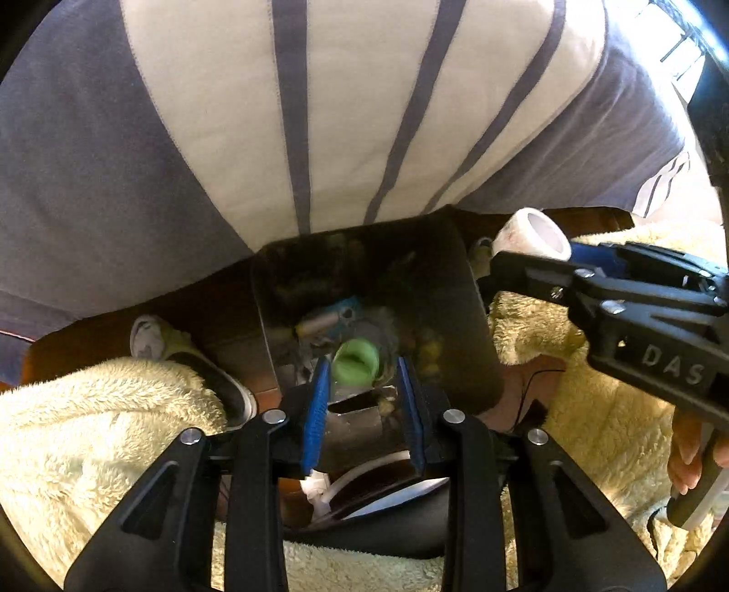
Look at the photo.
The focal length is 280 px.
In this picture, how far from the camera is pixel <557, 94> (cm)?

9.3cm.

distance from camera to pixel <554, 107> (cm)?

10.4cm.

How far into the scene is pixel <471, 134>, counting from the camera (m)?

0.127m.

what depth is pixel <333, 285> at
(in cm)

41.8cm.

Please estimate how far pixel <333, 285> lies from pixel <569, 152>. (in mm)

348mm.

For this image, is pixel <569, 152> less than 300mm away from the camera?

Yes.

